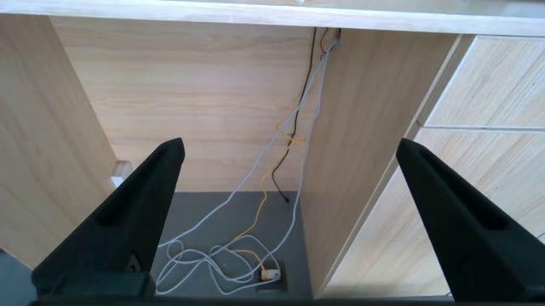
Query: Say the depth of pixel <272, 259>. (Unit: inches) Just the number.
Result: 41.9
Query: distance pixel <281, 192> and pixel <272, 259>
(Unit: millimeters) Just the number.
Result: 298
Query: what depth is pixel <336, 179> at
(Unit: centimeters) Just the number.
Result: 72.9
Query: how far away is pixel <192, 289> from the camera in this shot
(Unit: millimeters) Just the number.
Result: 1002
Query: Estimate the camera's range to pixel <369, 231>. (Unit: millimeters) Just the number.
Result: 586
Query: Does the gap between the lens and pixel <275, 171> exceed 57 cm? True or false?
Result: True
